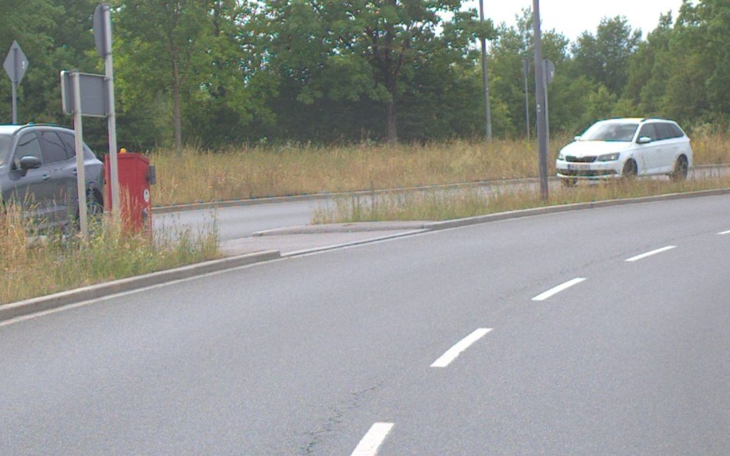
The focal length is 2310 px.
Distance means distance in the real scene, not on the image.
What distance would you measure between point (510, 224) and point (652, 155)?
17.9 m

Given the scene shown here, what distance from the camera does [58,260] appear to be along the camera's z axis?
2344 cm

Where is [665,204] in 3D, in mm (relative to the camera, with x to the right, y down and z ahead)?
(5189, -400, 39852)

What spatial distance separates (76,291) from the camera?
66.9 feet

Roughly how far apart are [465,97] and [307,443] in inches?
2411

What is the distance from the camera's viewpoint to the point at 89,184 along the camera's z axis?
2465 centimetres

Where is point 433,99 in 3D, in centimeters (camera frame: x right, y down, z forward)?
(213, -400, 7195)

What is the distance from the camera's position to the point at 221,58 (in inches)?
2690

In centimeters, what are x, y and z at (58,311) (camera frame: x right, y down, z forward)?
(-253, 68, 1903)

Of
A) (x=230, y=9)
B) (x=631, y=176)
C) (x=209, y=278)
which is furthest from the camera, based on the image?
(x=230, y=9)

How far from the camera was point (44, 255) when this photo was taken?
78.7 ft

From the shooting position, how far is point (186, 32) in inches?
2440

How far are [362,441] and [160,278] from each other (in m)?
10.6

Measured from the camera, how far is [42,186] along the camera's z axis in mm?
28387

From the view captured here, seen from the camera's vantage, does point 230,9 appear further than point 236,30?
No

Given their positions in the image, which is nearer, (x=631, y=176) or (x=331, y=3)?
(x=631, y=176)

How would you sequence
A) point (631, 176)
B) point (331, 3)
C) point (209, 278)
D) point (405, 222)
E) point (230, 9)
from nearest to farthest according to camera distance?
point (209, 278), point (405, 222), point (631, 176), point (230, 9), point (331, 3)

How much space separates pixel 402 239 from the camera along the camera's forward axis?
30.2 m

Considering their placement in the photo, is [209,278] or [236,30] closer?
[209,278]

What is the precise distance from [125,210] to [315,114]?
4503 centimetres

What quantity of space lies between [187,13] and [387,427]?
1914 inches

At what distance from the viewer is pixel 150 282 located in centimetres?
2167

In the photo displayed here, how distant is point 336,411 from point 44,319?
5.82 meters
